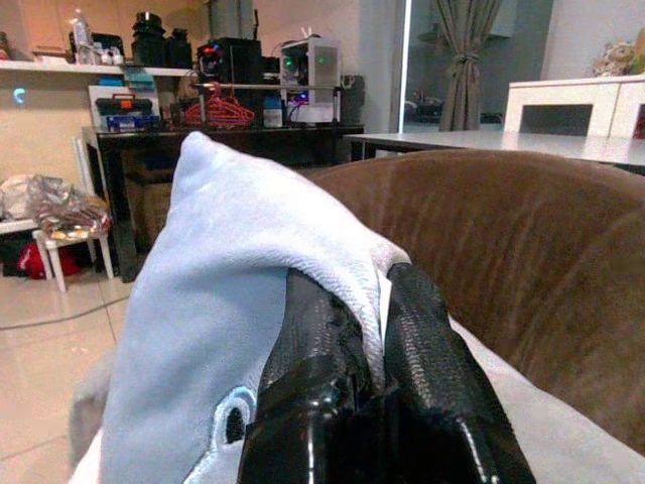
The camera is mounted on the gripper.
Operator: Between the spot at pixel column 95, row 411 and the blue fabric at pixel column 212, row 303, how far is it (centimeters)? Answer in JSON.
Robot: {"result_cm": 67.5}
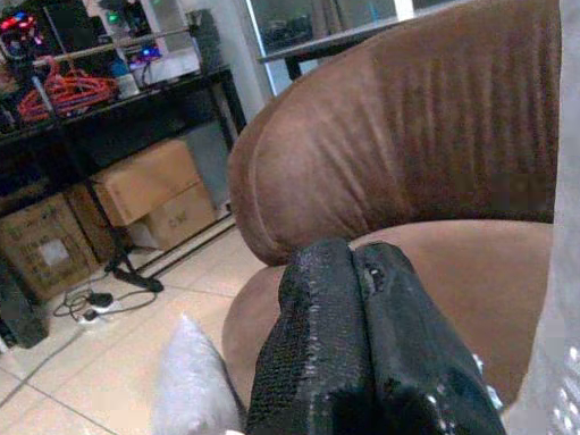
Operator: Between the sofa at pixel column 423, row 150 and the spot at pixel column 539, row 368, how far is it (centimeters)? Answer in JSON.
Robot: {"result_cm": 56.9}
